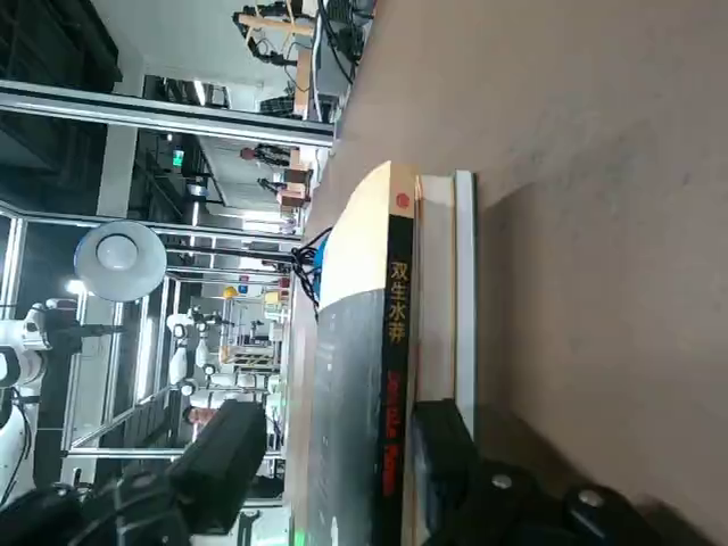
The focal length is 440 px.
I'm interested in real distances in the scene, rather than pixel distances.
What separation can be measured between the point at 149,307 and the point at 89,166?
190.9 centimetres

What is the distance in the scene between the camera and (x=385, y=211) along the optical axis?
166 millimetres

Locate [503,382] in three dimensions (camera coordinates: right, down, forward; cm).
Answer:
(5.4, 4.2, 17.5)

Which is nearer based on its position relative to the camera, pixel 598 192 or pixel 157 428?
pixel 598 192

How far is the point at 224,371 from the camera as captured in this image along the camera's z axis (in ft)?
12.013

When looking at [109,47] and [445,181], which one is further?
[109,47]

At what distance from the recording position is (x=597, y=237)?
0.128 metres

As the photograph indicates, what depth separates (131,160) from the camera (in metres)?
5.036

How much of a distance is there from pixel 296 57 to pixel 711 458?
2.160 meters

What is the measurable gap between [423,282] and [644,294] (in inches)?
3.86

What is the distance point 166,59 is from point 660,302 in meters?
6.446

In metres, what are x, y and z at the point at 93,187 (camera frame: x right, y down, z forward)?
(-3.060, -1.014, 4.879)

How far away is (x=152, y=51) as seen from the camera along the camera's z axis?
17.294ft

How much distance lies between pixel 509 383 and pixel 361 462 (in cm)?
6.4

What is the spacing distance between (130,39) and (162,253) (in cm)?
584.8

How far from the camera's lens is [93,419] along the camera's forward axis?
3.484 meters

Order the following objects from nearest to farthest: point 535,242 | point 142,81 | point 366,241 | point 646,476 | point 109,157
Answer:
1. point 646,476
2. point 535,242
3. point 366,241
4. point 109,157
5. point 142,81

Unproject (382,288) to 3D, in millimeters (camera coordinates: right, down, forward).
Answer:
(6, 4, 160)

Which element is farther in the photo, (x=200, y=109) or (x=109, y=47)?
(x=109, y=47)

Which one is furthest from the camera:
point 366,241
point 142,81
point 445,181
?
point 142,81

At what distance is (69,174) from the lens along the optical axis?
440.6 cm

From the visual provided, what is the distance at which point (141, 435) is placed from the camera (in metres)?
5.254

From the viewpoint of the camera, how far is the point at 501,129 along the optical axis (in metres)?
0.192
